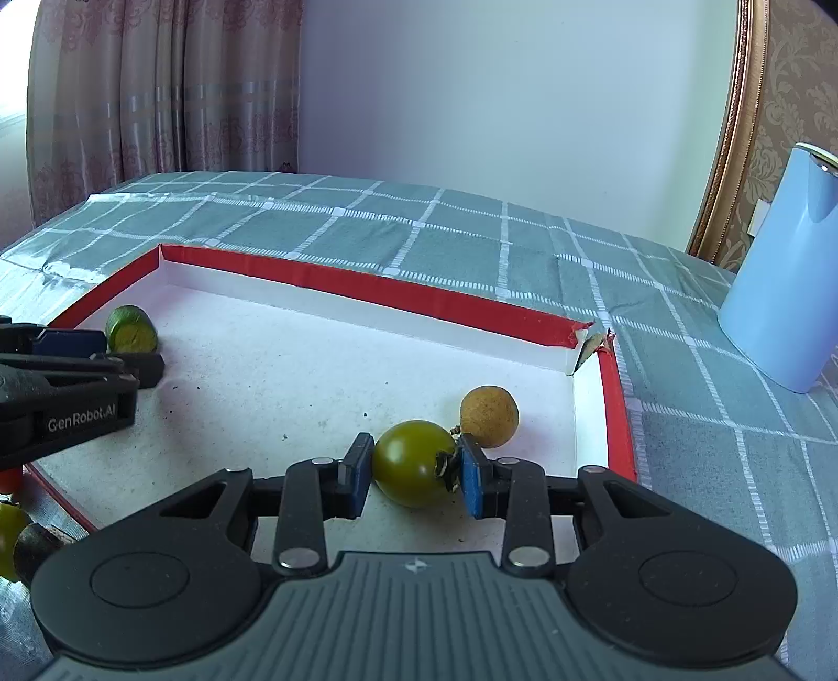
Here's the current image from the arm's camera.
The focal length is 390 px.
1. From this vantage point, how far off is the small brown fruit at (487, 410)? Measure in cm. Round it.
That's 17cm.
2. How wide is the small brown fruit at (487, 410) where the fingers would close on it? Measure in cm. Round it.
I'd say 3cm.
